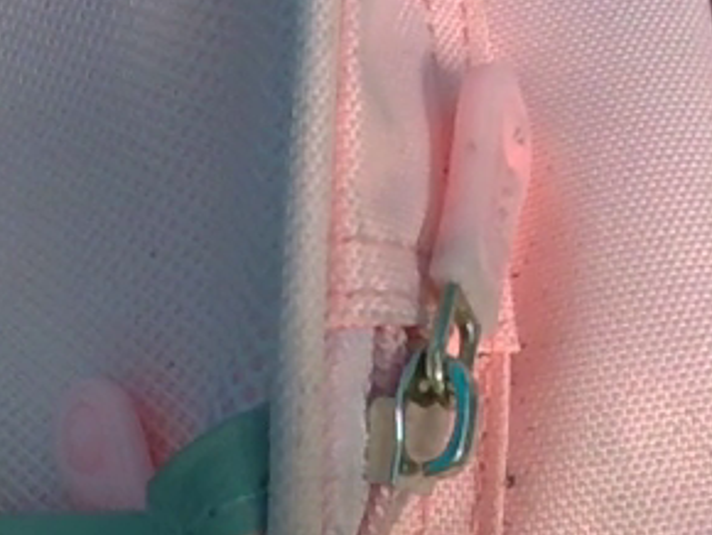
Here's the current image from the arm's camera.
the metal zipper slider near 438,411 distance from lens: 3.6 inches.
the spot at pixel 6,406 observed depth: 4.4 inches.
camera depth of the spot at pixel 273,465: 3.2 inches.
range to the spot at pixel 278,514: 3.1 inches.
